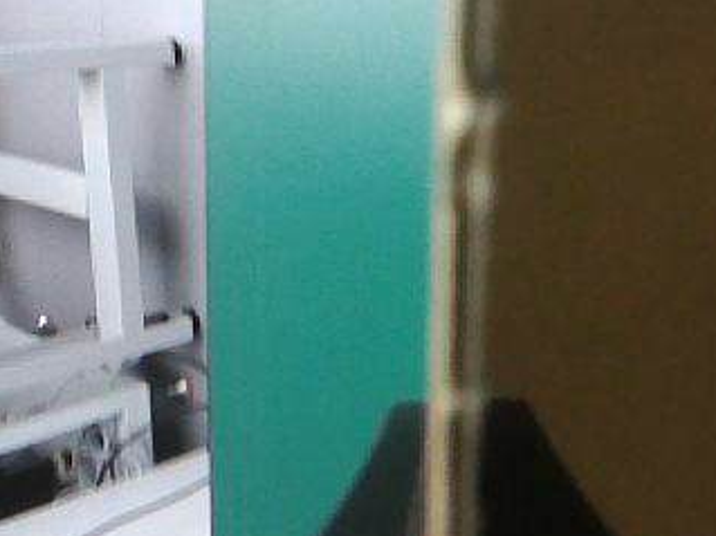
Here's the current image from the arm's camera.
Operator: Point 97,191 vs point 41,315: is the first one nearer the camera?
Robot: Yep
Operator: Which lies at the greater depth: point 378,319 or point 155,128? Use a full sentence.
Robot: Ranking point 378,319 and point 155,128 by depth, the farther comes out as point 155,128.
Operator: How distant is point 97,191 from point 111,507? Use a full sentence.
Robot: From point 111,507 to point 97,191 it is 1.8 feet.
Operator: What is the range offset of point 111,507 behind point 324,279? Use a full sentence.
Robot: The additional distance from the camera to point 111,507, beyond point 324,279, is 4.5 feet.
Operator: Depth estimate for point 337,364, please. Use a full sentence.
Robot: From the viewpoint of this photo, point 337,364 is 1.8 feet away.
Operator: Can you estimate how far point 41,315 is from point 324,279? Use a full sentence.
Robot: The distance of point 324,279 from point 41,315 is about 7.5 feet.
